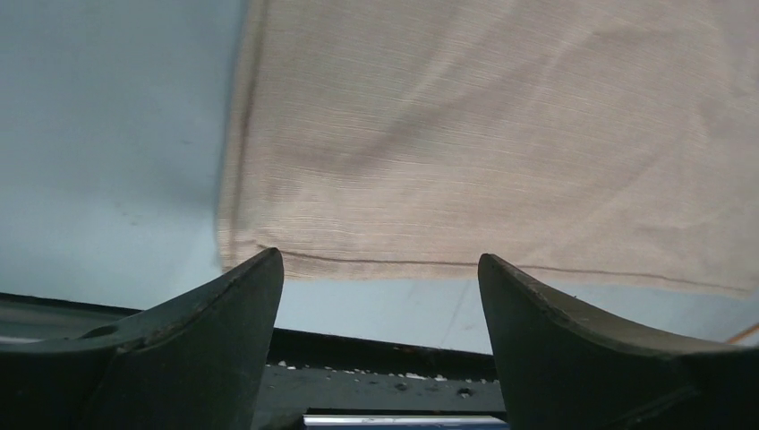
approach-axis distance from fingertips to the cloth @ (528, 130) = 68 mm
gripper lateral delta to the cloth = right by 72 mm
